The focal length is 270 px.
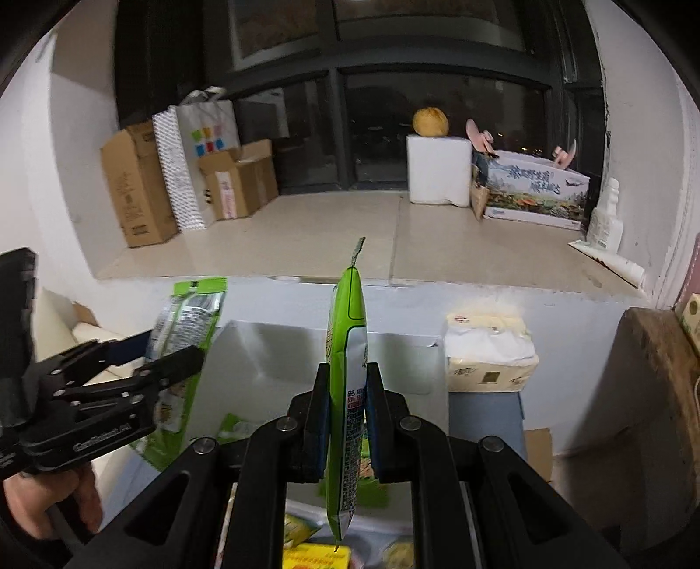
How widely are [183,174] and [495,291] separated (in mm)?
808

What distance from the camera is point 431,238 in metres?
0.48

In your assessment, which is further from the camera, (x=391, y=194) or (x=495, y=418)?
(x=391, y=194)

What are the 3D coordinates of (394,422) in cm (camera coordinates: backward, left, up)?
(-8.0, -1.6, -3.9)

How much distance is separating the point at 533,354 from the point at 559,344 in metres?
0.16

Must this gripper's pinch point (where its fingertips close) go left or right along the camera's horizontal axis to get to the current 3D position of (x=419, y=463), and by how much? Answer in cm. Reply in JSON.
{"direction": "right", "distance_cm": 1.9}

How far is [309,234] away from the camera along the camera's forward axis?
0.55m

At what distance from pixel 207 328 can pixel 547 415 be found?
73.9 centimetres

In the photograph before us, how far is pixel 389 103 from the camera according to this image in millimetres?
653

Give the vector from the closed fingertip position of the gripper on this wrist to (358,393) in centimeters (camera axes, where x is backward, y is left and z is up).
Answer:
(2.7, -0.4, 0.1)

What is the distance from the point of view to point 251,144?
782mm

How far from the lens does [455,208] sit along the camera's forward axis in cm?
61.9

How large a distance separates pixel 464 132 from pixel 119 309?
3.981ft

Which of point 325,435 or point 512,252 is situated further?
point 512,252

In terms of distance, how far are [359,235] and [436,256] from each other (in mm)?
167

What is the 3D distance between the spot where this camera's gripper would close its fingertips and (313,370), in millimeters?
254

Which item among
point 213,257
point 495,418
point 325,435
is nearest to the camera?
point 325,435

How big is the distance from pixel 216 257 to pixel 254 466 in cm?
54.5

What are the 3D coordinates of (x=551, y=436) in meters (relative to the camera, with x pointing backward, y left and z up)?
(-0.524, -0.584, -0.377)

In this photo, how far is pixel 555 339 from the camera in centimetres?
36.6

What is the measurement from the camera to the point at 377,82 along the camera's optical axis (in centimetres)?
61.8

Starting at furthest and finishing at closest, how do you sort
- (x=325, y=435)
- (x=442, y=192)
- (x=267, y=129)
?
(x=267, y=129) → (x=442, y=192) → (x=325, y=435)

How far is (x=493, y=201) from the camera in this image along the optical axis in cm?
53.3

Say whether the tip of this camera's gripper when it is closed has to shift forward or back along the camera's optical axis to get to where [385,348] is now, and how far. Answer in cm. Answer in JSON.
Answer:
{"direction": "forward", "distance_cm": 19.0}

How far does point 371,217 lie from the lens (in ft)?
1.97

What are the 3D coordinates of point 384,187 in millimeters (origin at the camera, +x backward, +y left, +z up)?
(-808, -127, 371)
